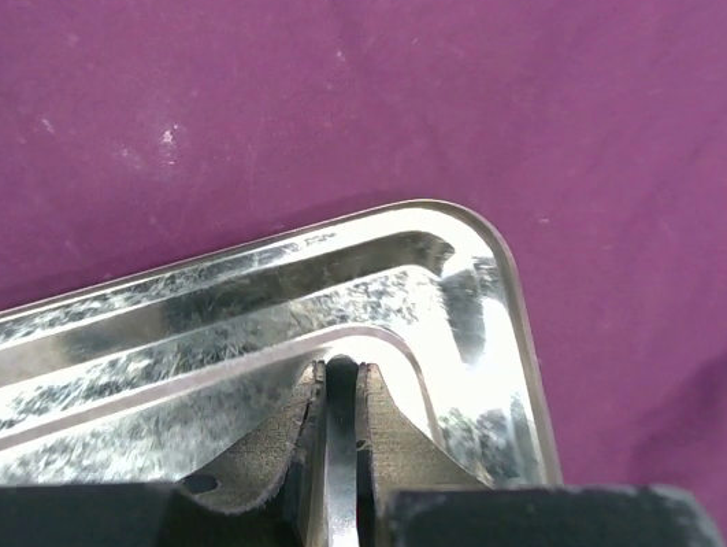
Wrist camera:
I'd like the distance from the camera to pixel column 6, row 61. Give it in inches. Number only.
5.7
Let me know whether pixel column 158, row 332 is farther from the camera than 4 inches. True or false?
True.
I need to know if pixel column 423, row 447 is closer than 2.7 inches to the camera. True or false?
False.
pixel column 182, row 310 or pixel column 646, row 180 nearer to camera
pixel column 182, row 310
